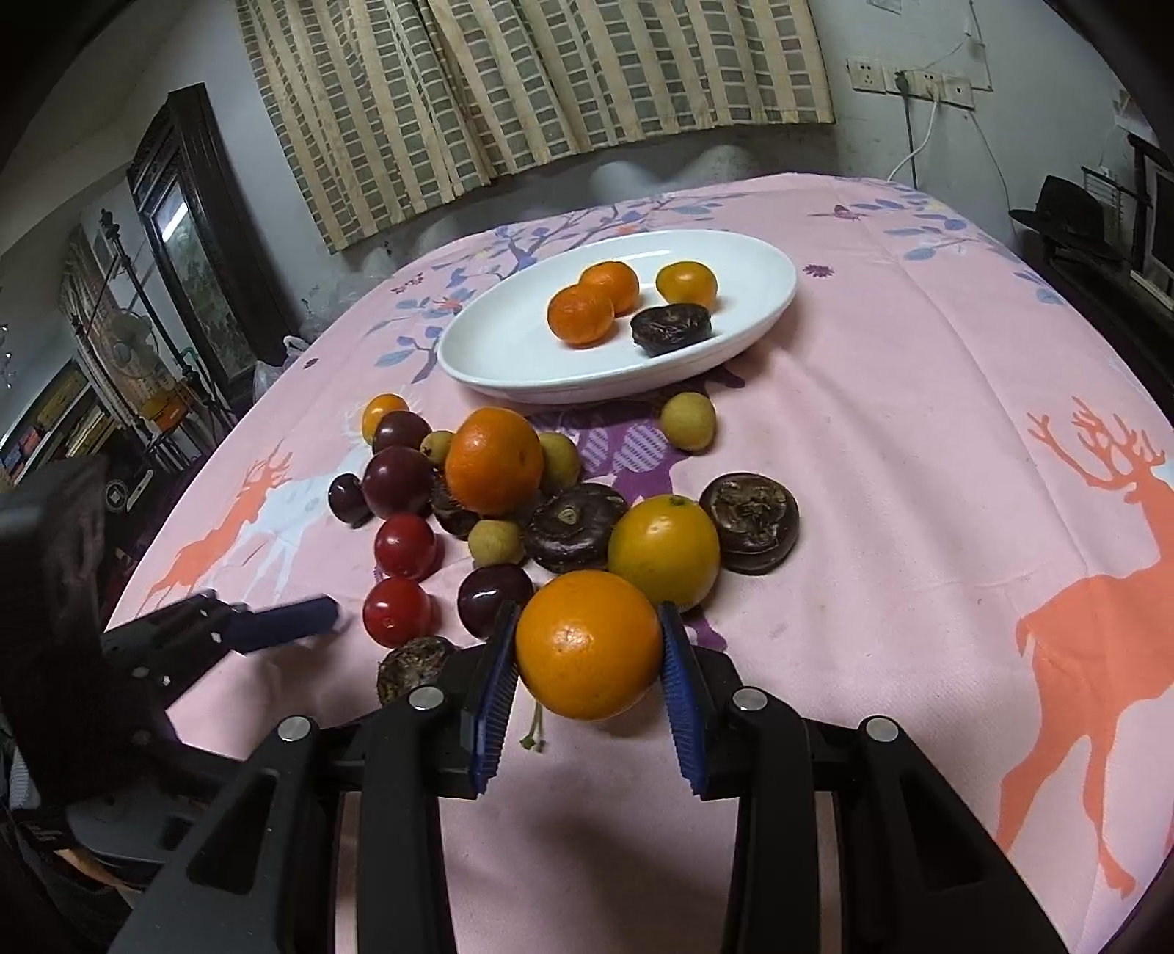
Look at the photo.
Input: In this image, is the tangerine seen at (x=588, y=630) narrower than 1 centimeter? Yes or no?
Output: no
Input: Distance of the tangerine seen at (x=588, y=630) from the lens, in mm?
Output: 98
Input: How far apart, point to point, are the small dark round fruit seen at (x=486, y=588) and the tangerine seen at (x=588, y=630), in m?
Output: 0.069
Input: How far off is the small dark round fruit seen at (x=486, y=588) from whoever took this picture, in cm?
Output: 15.6
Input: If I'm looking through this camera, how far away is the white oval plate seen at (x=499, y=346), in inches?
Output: 13.1
